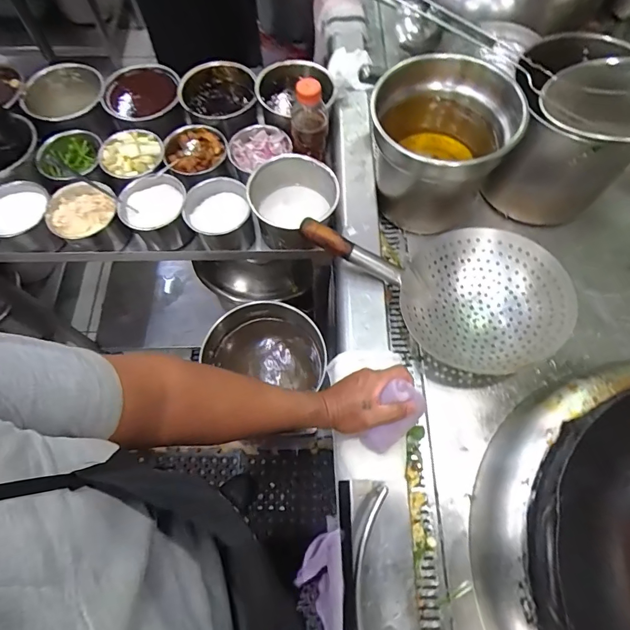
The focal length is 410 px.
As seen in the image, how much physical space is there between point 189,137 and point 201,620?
803mm

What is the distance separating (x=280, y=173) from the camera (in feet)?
2.493

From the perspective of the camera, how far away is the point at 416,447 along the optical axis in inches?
24.68

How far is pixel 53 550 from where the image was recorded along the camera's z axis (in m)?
0.210

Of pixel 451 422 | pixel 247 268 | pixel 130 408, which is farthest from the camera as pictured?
pixel 247 268

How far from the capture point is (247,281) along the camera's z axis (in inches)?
39.65

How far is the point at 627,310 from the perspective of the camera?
707 millimetres

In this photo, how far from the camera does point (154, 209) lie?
0.733 metres

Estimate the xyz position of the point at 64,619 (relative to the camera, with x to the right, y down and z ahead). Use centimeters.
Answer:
(-11.6, 14.1, 18.9)

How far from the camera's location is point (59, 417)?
290mm

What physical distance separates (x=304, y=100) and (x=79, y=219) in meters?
0.450

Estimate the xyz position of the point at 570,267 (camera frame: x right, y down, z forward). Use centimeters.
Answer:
(46.4, -8.6, 74.4)

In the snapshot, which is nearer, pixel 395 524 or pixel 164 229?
pixel 395 524

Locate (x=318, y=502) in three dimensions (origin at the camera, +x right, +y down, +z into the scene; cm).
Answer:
(1.1, 58.1, 127.0)

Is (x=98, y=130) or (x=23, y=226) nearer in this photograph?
(x=23, y=226)

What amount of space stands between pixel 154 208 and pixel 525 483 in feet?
2.375

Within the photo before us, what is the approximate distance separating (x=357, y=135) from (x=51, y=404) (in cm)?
74.6

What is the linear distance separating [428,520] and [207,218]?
61.2 cm

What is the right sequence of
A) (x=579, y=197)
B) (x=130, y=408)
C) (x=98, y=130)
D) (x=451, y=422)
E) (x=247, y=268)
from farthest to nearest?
1. (x=247, y=268)
2. (x=98, y=130)
3. (x=579, y=197)
4. (x=451, y=422)
5. (x=130, y=408)

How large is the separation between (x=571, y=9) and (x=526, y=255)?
74.7 centimetres

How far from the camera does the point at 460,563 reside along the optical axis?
0.567m

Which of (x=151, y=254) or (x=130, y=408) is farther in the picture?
(x=151, y=254)

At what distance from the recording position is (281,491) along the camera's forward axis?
1272 millimetres
